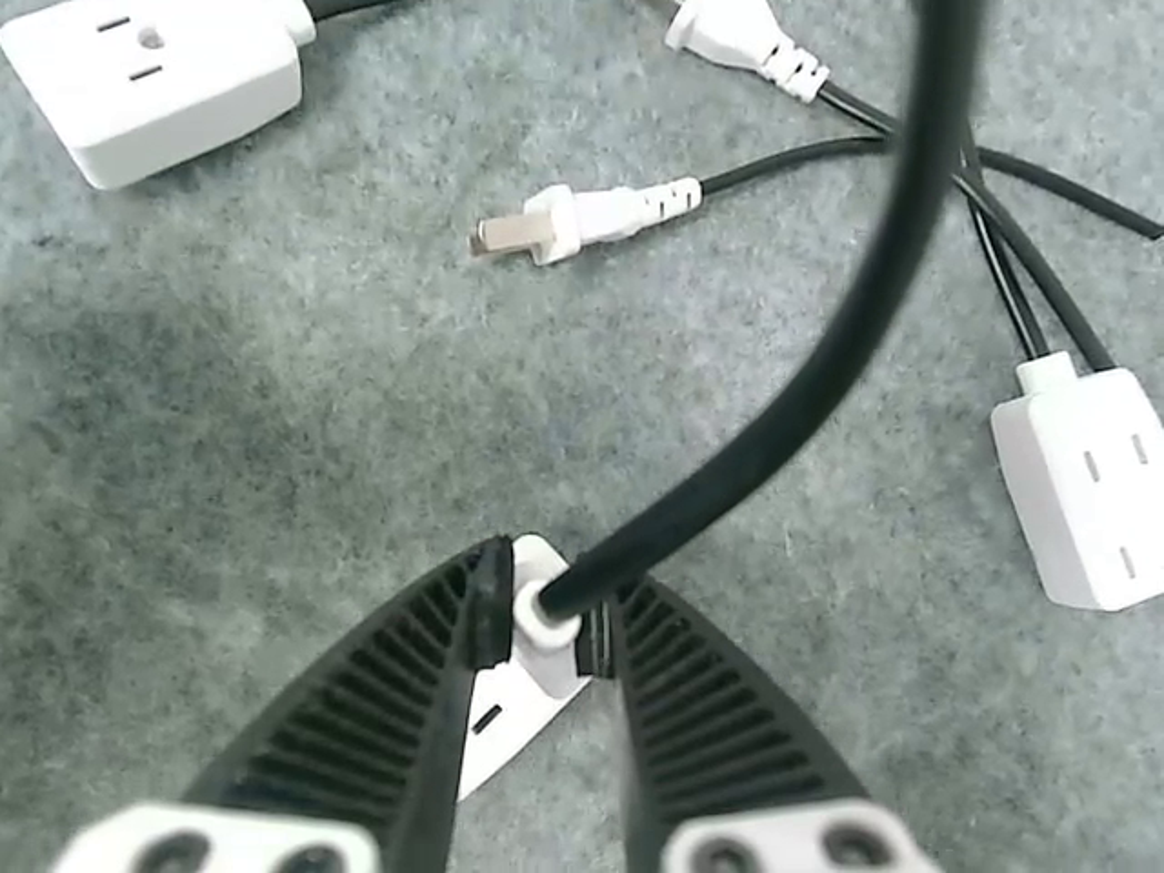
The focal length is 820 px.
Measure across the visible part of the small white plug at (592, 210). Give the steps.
Real span ≈ 5.2 cm
Edge pixels: (475, 252), (686, 178)
Span in the image = √((686 − 475)² + (252 − 178)²) = 224 px
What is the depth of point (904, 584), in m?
0.19
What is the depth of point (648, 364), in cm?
18.8
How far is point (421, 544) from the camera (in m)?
0.17
